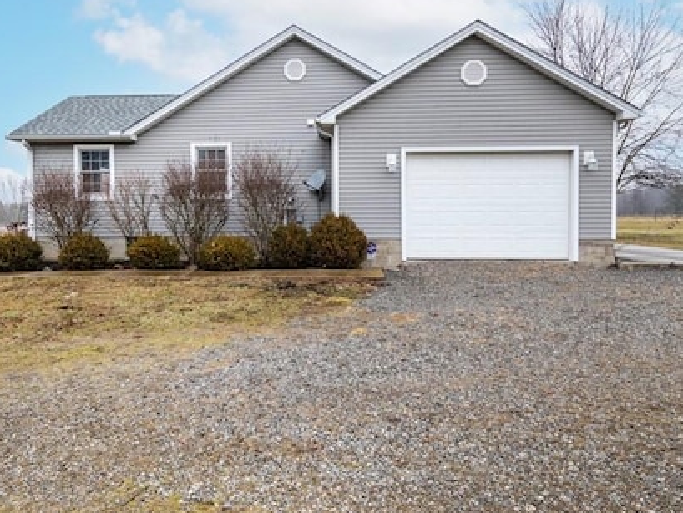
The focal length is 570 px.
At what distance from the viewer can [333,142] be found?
12.4 metres

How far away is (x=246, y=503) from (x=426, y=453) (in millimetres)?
1178

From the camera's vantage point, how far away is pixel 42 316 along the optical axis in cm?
814

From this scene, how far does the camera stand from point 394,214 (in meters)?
12.3

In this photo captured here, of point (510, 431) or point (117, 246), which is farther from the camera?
point (117, 246)

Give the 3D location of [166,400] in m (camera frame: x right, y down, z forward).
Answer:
(-1.43, 1.16, 4.58)

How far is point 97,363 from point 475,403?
12.5 feet

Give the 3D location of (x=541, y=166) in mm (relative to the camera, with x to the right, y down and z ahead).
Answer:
(4164, -1889, 12162)

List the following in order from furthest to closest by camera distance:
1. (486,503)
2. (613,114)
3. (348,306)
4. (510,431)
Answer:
1. (613,114)
2. (348,306)
3. (510,431)
4. (486,503)

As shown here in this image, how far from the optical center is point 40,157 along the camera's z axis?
1391 cm

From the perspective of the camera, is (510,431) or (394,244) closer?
(510,431)

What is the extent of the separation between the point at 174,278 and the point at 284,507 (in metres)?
8.46

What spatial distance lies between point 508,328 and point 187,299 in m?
4.95

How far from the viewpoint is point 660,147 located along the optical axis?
891 inches

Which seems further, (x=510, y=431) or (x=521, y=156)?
(x=521, y=156)

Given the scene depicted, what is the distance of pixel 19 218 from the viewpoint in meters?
14.6

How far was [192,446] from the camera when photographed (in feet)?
12.0

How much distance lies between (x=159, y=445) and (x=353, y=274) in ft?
24.5

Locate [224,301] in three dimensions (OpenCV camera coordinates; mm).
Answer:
(-1865, 712, 8973)

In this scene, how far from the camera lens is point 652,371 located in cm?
528

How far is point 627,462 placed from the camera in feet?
11.2

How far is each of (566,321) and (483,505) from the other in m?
4.96

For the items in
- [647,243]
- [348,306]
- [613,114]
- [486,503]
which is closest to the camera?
[486,503]
